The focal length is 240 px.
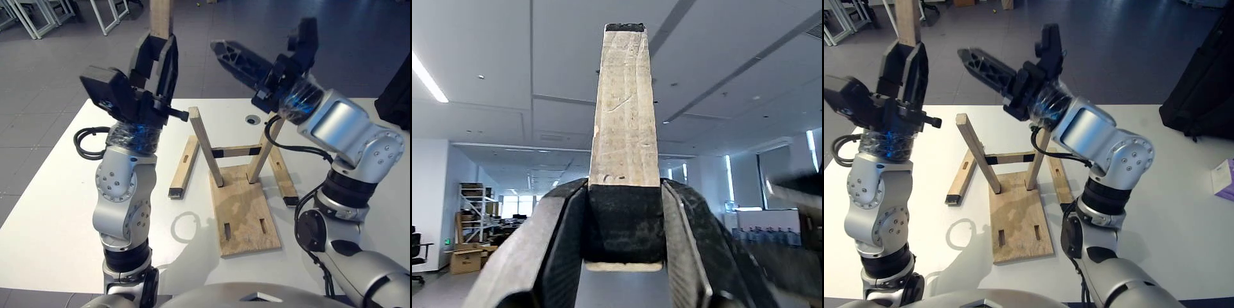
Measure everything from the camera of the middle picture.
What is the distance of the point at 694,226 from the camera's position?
6.0 cm

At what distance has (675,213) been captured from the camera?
0.072 metres

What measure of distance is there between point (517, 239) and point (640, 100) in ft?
0.308

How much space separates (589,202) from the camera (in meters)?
0.090

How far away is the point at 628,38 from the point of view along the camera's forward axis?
0.165 metres

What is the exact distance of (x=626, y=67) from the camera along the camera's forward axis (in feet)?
0.482

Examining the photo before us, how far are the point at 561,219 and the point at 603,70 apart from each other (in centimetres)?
10.4

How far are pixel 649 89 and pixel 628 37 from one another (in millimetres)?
52

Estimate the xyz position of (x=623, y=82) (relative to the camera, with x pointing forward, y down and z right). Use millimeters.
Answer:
(139, -40, 4)

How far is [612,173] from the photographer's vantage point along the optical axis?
0.100 m

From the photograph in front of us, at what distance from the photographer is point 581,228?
0.267 feet

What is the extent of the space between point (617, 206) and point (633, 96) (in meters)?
0.067

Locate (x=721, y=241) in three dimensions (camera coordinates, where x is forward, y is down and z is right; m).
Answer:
(0.056, 0.022, 0.026)

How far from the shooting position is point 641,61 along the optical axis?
0.492 ft

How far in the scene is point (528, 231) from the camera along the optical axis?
6.4 centimetres

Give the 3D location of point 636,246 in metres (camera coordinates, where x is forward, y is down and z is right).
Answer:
(0.083, 0.033, 0.007)

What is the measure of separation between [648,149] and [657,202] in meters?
0.030
